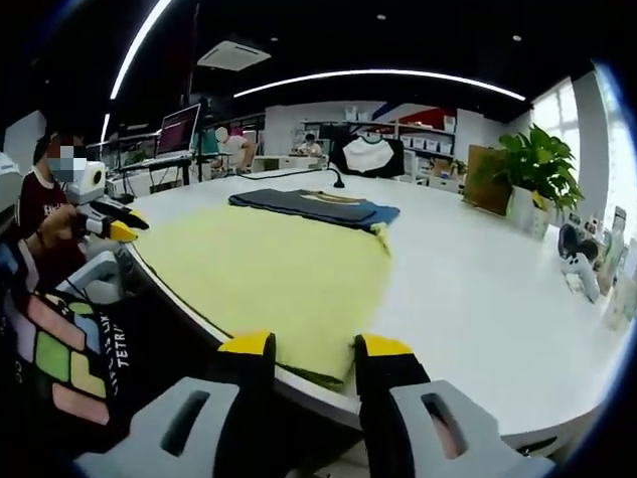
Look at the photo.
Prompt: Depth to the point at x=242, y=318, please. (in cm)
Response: Estimated at 13.7cm.

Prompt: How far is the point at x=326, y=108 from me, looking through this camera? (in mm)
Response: I'd estimate 5208mm.

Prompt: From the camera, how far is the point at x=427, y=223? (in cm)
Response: Depth: 38.1cm.

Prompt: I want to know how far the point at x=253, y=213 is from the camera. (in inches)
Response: Looks like 14.4in.

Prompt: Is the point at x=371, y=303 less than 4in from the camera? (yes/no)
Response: No.

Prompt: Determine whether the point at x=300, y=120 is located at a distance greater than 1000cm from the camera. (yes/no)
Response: No.

